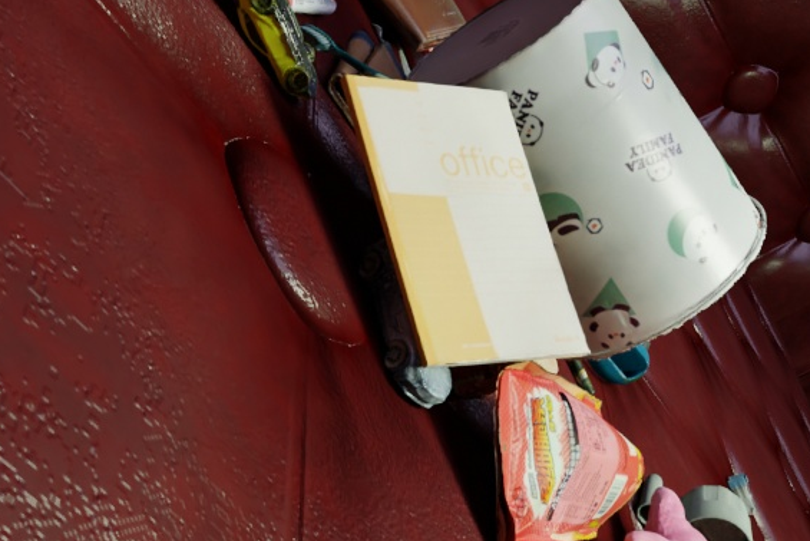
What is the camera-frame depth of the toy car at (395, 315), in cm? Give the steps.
Opposite edges: (363, 253), (441, 405)
True size across the line of sight ≈ 11.1 cm
Apparent size = √((441 - 363)² + (405 - 253)²) = 171 px
Focal length ≈ 1320 px
Distance = focal length · true size / apparent size = 1320 · 11.1 / 171 = 85.7 cm
